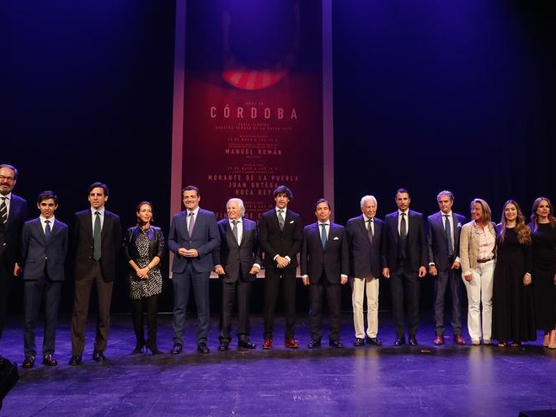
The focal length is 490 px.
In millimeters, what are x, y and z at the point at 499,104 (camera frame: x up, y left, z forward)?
(1565, -3311, 7101)

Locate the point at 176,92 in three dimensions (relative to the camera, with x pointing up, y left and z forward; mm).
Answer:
(1543, 1339, 6611)

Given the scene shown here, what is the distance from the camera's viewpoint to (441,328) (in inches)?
180

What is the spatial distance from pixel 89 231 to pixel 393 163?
14.6 feet

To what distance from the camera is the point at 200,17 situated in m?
6.73

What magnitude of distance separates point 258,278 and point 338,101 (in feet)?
9.09

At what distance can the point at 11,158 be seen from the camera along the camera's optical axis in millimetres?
6803

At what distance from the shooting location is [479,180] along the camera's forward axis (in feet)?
23.2

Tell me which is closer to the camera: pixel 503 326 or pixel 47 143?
pixel 503 326

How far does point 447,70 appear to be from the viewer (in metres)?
7.16

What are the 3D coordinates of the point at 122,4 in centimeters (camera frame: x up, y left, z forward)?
(287, 218, 707)

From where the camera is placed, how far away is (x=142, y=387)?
3.24 metres

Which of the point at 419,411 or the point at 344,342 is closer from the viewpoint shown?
the point at 419,411

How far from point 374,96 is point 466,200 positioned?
6.70ft

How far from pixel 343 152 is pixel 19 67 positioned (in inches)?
179

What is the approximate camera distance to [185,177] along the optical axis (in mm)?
6514

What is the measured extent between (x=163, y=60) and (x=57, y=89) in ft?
4.84

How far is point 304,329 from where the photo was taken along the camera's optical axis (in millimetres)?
5711

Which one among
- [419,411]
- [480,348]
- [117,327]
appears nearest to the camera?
[419,411]

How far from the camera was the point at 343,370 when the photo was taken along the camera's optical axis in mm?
3593

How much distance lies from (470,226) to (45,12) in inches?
244

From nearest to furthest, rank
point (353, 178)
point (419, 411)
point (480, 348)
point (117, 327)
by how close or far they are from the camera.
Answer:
1. point (419, 411)
2. point (480, 348)
3. point (117, 327)
4. point (353, 178)
